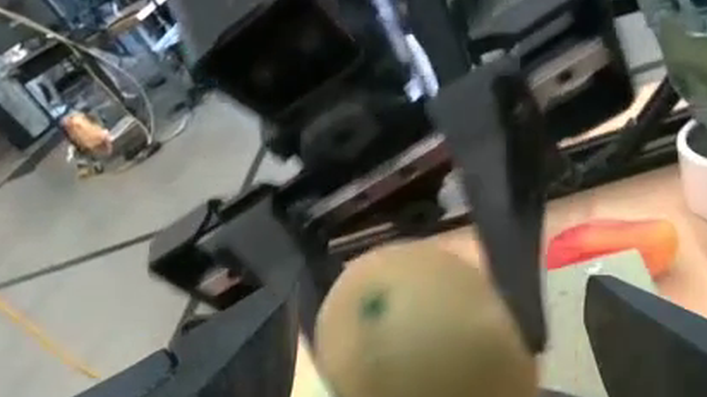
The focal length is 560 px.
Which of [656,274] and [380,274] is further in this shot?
[656,274]

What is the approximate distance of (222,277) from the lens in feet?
0.700

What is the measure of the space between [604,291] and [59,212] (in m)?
4.771

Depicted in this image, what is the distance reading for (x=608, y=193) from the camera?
23.90 inches

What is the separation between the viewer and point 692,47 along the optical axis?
416 millimetres

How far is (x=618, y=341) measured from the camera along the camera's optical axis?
0.090 meters

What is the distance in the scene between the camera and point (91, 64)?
4614 millimetres

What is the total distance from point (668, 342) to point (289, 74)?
5.21 inches

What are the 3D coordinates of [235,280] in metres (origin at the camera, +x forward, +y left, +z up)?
(0.219, 0.045, -0.032)

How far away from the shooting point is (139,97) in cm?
481.1

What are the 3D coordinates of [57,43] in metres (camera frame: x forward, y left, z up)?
(4.392, 2.273, 1.191)

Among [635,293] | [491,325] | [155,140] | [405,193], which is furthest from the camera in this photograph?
[155,140]

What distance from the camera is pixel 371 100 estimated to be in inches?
7.09

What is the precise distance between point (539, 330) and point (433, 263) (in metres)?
0.031

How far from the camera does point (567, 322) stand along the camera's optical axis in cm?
32.2

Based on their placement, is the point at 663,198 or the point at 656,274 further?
the point at 663,198

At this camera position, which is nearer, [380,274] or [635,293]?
[635,293]

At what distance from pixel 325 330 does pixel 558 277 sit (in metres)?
0.263

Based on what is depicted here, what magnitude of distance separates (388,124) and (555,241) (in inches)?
16.01

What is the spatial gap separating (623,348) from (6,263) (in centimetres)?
457.2

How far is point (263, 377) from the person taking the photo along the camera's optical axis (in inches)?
3.34

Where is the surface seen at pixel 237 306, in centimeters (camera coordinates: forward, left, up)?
(9.1, 1.9, -1.7)

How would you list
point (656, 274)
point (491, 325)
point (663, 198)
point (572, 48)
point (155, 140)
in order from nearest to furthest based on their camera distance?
point (491, 325), point (572, 48), point (656, 274), point (663, 198), point (155, 140)
